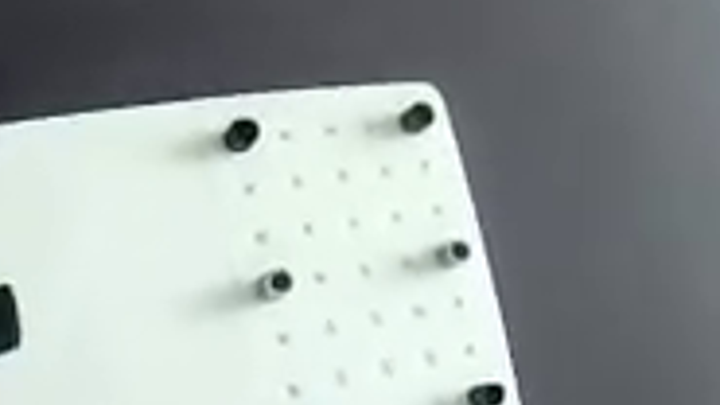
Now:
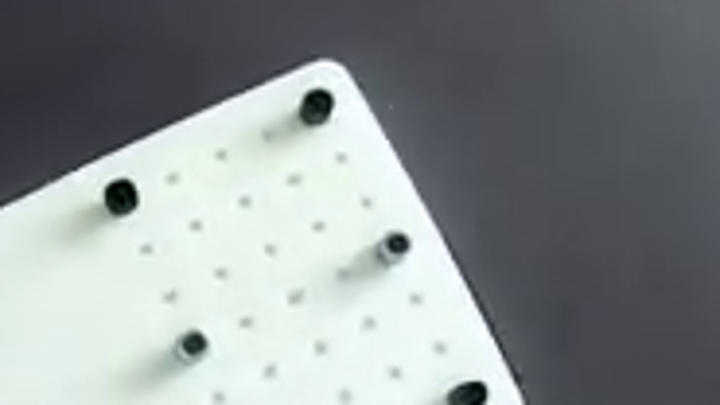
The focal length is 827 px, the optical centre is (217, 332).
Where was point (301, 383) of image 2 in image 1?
[354, 345]
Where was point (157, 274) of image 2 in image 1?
[255, 213]
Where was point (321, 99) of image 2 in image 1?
[422, 112]
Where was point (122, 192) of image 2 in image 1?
[245, 131]
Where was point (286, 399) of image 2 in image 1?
[338, 355]
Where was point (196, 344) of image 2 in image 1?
[281, 283]
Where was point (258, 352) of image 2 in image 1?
[324, 307]
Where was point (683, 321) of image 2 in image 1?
[648, 387]
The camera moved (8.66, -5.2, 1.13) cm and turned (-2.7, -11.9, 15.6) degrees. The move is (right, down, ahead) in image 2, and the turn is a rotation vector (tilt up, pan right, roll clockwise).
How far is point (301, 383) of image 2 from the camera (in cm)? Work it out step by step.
Same point in image 1: (354, 345)
Lens distortion: small
Without the rotation = (354, 345) rotated by (2.7, 11.9, -15.6) degrees = (531, 242)
Disparity in x = 531 − 301 = 230 px
Pixels from centre = 531 − 217 = 314 px
Depth = (focal length × move right − pixels from centre × move ahead) / disparity = (827 × 8.66 − 314 × 1.13) / 230 = (7161.82 − 354.82) / 230 = 6807 / 230 = 29.6 cm
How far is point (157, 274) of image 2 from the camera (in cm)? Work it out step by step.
Same point in image 1: (255, 213)
Lens distortion: small
Without the rotation = (255, 213) rotated by (2.7, 11.9, -15.6) degrees = (390, 140)
Disparity in x = 390 − 157 = 233 px
Pixels from centre = 390 − 217 = 173 px
Depth = (focal length × move right − pixels from centre × move ahead) / disparity = (827 × 8.66 − 173 × 1.13) / 233 = (7161.82 − 195.49) / 233 = 6966.33 / 233 = 29.9 cm
